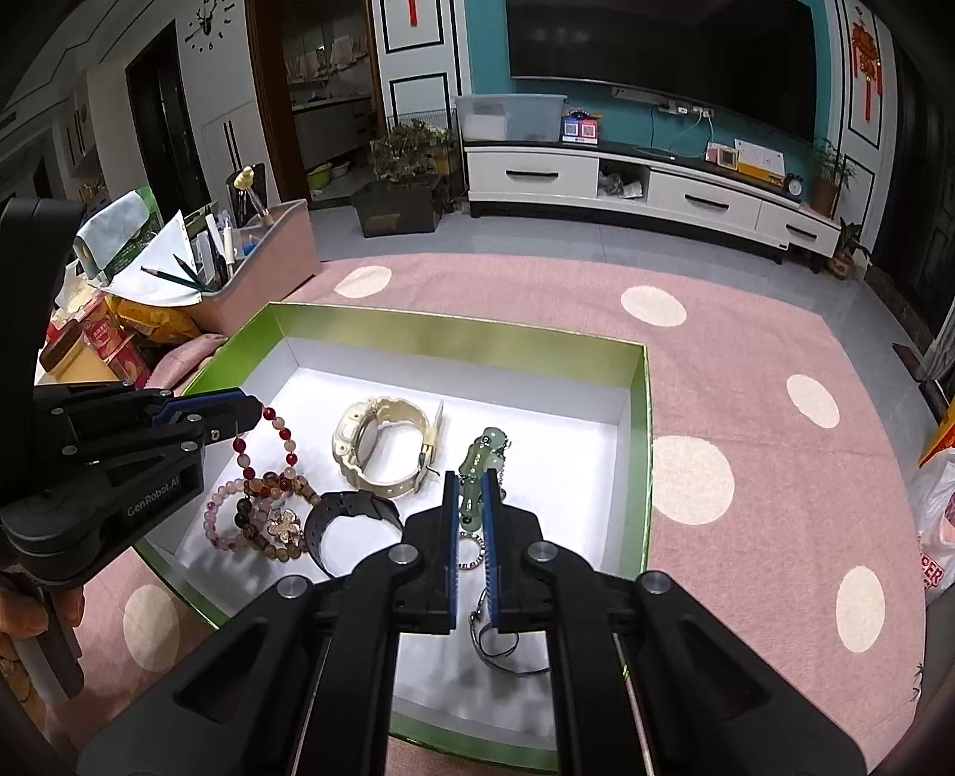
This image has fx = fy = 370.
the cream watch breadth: 6.2 cm
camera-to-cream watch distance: 20.8 cm
